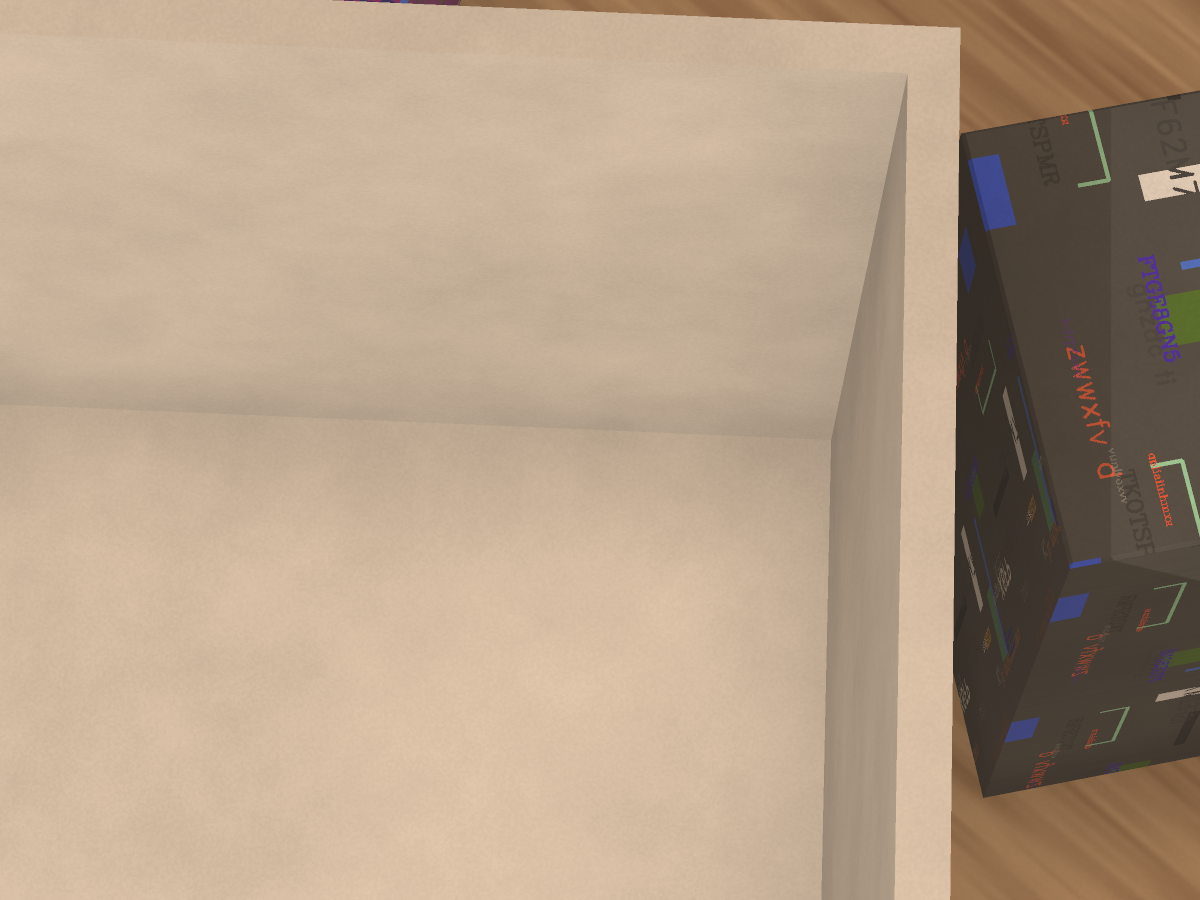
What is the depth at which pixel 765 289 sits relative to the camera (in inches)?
41.46

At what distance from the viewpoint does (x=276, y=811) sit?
1.110m

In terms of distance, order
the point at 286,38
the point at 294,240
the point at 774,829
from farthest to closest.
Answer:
the point at 774,829
the point at 294,240
the point at 286,38

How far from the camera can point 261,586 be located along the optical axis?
1.128 metres

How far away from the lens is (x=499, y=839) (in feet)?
3.637

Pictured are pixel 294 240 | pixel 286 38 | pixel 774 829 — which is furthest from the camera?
pixel 774 829

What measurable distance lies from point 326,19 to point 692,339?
6.81 inches

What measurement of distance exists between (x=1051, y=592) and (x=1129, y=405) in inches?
1.73

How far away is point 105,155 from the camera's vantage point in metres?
0.995

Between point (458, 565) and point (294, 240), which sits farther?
point (458, 565)

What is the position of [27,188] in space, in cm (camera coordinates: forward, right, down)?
(101.4, -12.4, -5.7)

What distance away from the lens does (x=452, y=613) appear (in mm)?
1127

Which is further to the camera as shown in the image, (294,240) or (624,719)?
(624,719)

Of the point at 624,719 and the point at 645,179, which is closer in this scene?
the point at 645,179

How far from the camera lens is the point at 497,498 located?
113.7 centimetres

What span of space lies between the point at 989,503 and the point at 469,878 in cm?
16.4

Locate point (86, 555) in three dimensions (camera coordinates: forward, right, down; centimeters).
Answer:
(113.0, -12.4, 2.5)

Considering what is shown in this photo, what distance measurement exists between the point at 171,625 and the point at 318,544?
0.133 ft

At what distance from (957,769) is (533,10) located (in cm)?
26.1

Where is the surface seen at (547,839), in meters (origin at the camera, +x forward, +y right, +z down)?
(1.109, -0.012, 0.092)

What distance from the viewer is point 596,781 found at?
111.4 cm

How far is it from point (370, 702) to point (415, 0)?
168 millimetres

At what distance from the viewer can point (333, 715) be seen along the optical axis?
1118 mm
